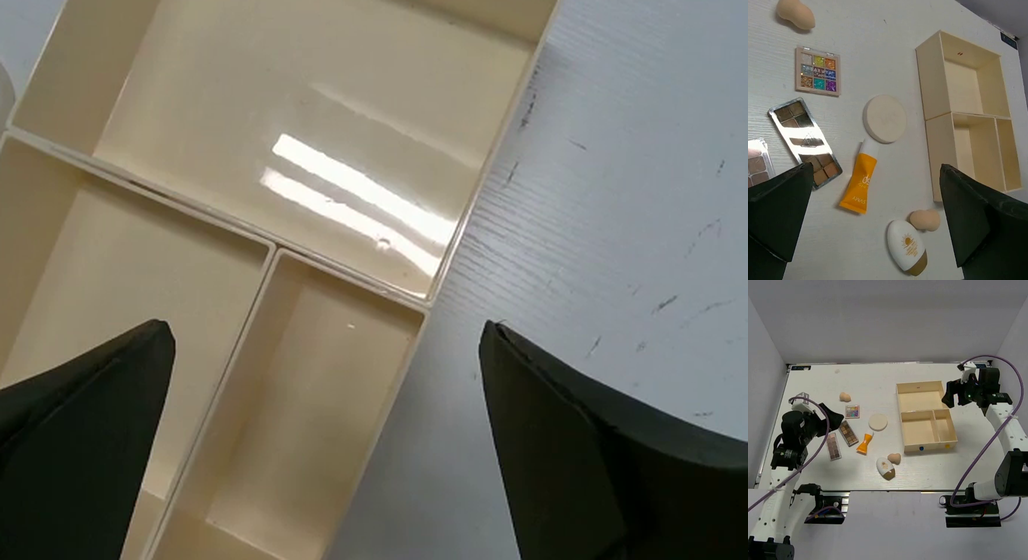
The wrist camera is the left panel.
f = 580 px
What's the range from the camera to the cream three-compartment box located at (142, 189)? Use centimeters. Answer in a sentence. Along the camera's viewing axis, the cream three-compartment box located at (142, 189) is 26.6 cm out.
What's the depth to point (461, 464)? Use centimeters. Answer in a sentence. The depth of point (461, 464) is 31.8 cm.
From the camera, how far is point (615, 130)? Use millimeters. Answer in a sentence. Looking through the camera, point (615, 130) is about 320 mm away.
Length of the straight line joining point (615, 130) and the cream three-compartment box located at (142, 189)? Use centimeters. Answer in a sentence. The 3D distance between point (615, 130) and the cream three-compartment box located at (142, 189) comes to 24.8 cm.
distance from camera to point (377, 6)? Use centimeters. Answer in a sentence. From where the picture was taken, point (377, 6) is about 33.0 cm away.
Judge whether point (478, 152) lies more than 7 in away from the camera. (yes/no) yes
